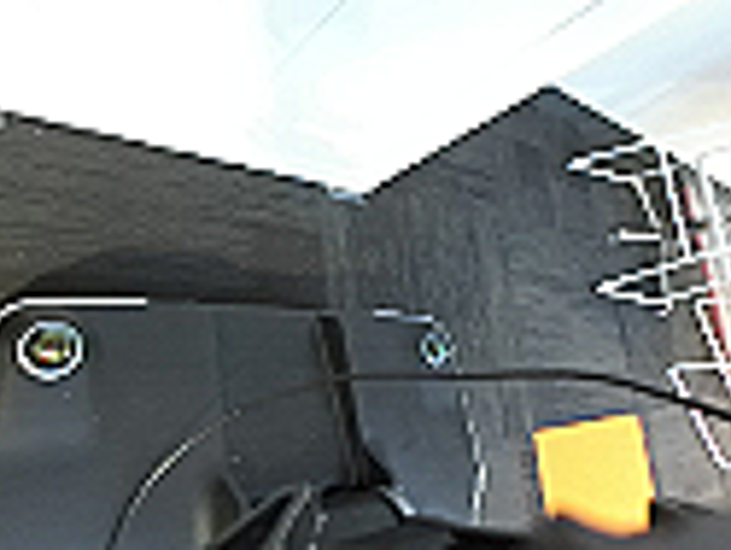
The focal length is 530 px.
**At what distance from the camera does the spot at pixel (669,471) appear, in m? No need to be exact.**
Approximately 1.85m

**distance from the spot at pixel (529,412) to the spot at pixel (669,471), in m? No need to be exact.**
Approximately 0.81m

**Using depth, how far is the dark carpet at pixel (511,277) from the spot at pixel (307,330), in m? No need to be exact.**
Approximately 0.93m

